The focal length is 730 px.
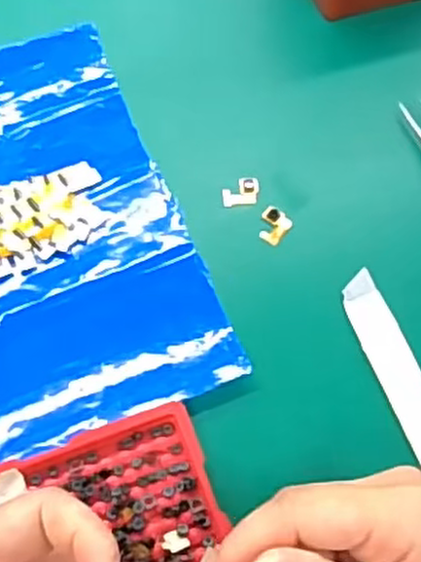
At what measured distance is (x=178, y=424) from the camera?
1.007 ft

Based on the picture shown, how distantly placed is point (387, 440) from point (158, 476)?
0.10 metres

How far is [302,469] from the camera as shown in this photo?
0.986 ft

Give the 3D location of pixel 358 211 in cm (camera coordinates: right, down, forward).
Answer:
(7.3, -3.4, 35.9)

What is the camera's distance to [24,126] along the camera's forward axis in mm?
380

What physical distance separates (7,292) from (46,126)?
9.5cm

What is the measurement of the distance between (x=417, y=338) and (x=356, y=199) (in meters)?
0.08

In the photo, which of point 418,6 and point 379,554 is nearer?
point 379,554

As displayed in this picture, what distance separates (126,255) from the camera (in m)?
0.35

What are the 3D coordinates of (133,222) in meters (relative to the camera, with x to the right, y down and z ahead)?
(-0.037, -0.028, 0.355)

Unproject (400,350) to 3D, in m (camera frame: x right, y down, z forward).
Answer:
(0.086, 0.031, 0.328)

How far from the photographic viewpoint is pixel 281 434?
1.015 ft

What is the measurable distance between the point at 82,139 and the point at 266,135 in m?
0.10

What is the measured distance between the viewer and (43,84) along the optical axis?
39.2 centimetres

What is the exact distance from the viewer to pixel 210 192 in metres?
0.36

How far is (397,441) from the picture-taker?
308mm

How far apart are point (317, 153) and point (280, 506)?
0.20 m

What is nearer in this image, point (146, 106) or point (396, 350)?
point (396, 350)

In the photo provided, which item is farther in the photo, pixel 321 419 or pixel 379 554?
pixel 321 419

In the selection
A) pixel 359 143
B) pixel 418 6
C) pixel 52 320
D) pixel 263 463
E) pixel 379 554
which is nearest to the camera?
pixel 379 554

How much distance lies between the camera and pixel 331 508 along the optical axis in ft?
0.74

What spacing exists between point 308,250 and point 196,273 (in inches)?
2.17

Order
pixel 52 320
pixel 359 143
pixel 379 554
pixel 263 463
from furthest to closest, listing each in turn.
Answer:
1. pixel 359 143
2. pixel 52 320
3. pixel 263 463
4. pixel 379 554
